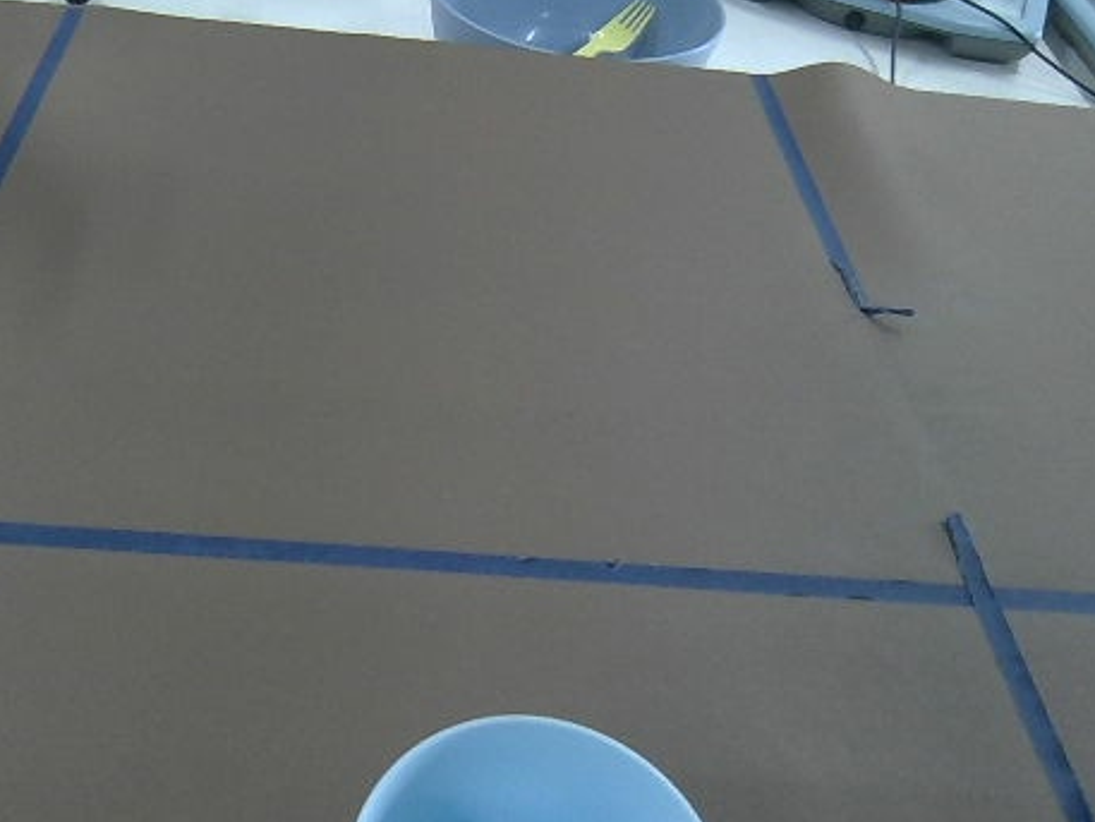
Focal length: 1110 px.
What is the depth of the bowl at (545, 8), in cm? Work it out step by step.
Actual size ≈ 19.7 cm
Edges: (432, 13), (722, 13)
Size in the image = 722 − 432 = 290 px
Distance = focal length × actual size ÷ size in the image = 1110 × 19.7 ÷ 290 = 75.4 cm
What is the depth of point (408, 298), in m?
0.48
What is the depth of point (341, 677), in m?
0.35
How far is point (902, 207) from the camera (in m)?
0.58
